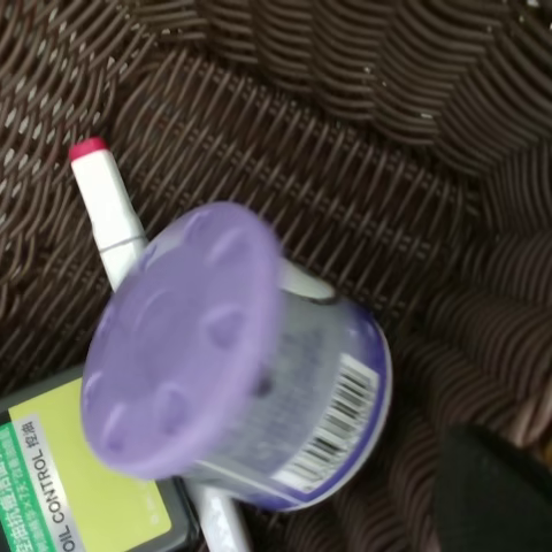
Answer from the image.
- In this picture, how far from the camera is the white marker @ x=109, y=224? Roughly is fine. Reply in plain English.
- The distance from the camera to the white marker @ x=109, y=224 is 22 cm.
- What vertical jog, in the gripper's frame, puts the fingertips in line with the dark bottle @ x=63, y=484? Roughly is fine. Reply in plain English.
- Seen from the wrist camera, the dark bottle @ x=63, y=484 sits off the gripper axis vertically, at 5 cm down.
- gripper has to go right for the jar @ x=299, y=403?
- yes
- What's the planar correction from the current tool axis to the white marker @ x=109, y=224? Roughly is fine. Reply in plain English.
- Before approaching the white marker @ x=109, y=224, the arm must first move 3 cm to the left and 1 cm up.
